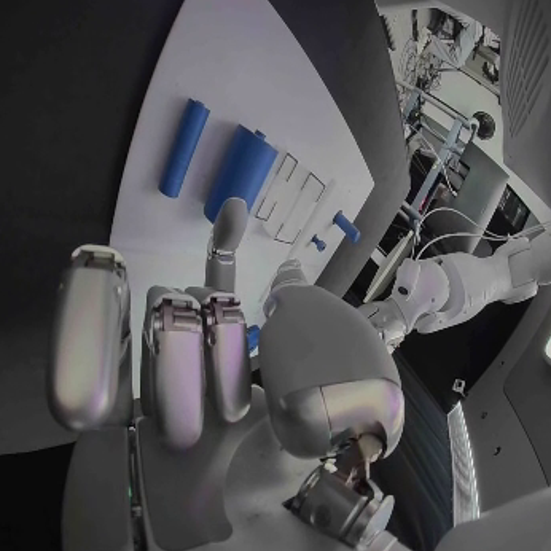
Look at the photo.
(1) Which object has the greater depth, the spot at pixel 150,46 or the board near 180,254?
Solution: board near 180,254
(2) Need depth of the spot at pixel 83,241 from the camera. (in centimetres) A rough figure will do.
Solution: 10
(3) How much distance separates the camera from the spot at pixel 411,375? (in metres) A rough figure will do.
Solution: 2.28
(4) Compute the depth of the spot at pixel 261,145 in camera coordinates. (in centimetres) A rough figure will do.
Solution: 13
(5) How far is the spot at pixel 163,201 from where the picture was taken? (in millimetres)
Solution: 133
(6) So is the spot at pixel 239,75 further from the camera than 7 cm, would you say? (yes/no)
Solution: Yes
